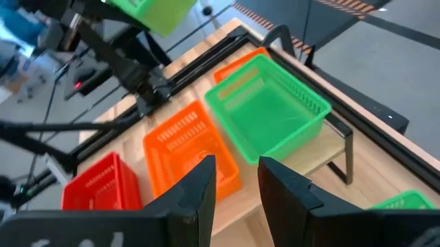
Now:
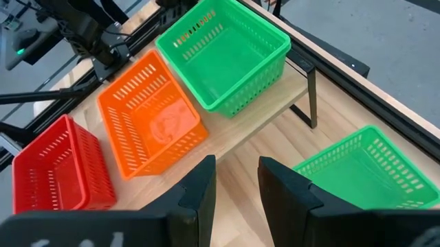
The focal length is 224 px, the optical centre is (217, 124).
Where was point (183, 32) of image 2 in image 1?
[227, 87]
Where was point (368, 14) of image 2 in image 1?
[405, 65]
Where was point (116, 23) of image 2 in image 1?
[160, 66]
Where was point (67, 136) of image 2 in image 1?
[112, 171]
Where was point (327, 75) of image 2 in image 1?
[364, 131]
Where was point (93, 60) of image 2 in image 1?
[136, 96]
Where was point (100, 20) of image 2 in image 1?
[146, 63]
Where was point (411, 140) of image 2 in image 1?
out of view
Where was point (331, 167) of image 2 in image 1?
hidden
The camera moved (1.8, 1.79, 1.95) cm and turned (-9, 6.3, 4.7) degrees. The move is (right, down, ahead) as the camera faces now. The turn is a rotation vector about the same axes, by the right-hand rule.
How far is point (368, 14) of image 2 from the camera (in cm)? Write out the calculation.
Same point in image 1: (405, 65)
Lens distortion: small
Without the rotation = (405, 65) rotated by (9, -6.3, -4.7) degrees = (369, 18)
Shift in y = 18 − 14 = 4 px, too small to triangulate
Depth ≈ 132.9 cm
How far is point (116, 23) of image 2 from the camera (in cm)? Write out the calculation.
Same point in image 1: (160, 66)
Lens distortion: small
Without the rotation = (160, 66) rotated by (9, -6.3, -4.7) degrees = (122, 30)
Shift in y = 30 − 23 = 7 px, too small to triangulate
Depth ≈ 75.7 cm
